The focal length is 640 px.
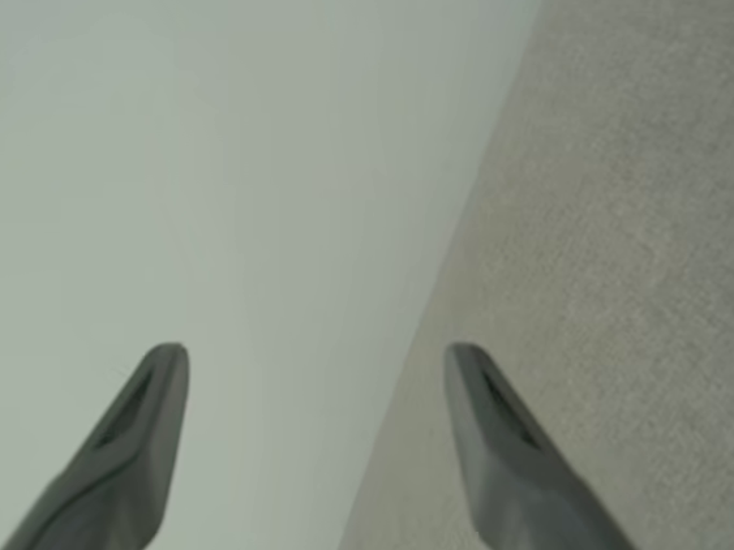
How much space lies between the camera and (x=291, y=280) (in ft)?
2.221

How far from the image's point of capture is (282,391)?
0.735 meters

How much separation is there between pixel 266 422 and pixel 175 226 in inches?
10.44

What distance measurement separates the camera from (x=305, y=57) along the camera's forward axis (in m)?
0.587

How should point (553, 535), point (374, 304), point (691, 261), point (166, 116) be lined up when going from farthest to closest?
point (374, 304)
point (166, 116)
point (691, 261)
point (553, 535)

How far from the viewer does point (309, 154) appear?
62.3cm

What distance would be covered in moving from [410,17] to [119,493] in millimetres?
571

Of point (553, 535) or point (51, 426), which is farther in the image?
point (51, 426)

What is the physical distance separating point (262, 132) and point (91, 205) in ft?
0.605

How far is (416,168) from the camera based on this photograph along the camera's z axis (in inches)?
25.34

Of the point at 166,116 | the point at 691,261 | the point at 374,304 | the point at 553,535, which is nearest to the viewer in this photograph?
the point at 553,535

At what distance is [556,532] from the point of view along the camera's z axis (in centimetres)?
7.5

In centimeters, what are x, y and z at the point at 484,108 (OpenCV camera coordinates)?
(10.9, -15.6, 62.7)

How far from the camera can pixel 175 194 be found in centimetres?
62.2

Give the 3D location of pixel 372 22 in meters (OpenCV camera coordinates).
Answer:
(0.003, -0.222, 0.583)

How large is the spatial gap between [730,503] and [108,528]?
0.523ft

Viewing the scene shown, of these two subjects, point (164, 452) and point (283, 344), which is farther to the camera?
point (283, 344)

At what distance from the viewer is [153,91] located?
1.903 feet

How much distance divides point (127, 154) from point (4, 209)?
139 mm

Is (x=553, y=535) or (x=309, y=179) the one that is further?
(x=309, y=179)

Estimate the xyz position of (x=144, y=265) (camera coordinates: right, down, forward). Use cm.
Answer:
(-23.2, -1.1, 64.7)

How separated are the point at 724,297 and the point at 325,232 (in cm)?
49.6

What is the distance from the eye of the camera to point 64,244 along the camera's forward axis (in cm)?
62.8
